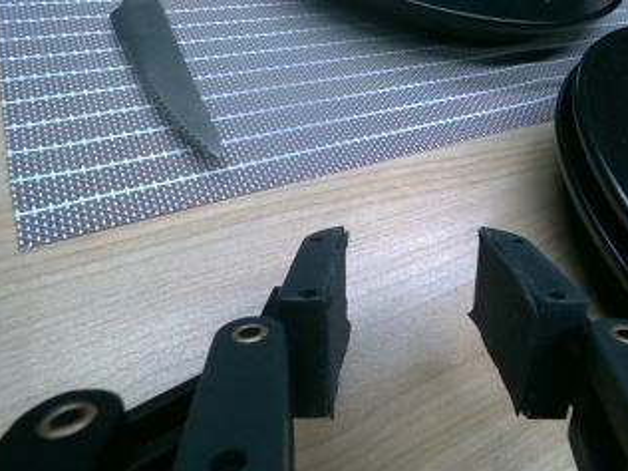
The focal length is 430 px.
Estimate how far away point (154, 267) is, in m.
0.117
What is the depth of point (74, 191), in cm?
12.6
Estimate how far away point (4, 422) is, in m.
0.091
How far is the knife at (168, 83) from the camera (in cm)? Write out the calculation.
True span: about 1.8 cm
Endpoints: (145, 94), (190, 74)
Apparent span = sqrt((190 - 145)^2 + (94 - 74)^2) = 49 px
Depth = focal length * true span / apparent span = 430 * 1.8 / 49 = 15.8 cm
